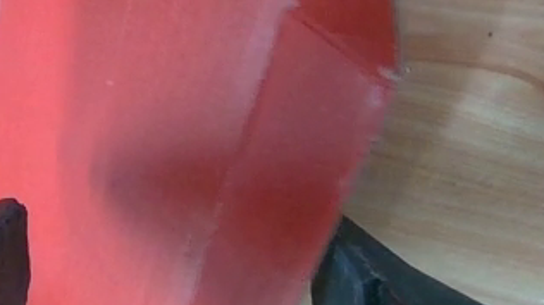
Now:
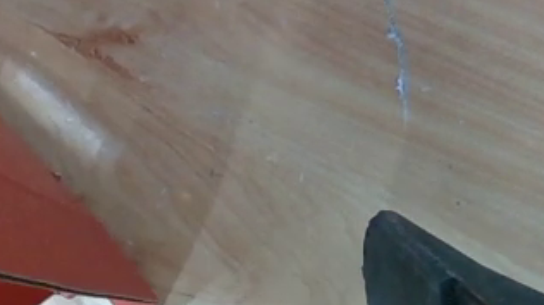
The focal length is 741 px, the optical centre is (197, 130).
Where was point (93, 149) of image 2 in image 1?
out of view
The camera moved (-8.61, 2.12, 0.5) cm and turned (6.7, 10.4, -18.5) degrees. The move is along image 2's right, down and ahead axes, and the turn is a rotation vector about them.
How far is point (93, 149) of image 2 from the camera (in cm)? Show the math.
In image 1: out of view, so can't triangulate
Depth ≈ 18.6 cm
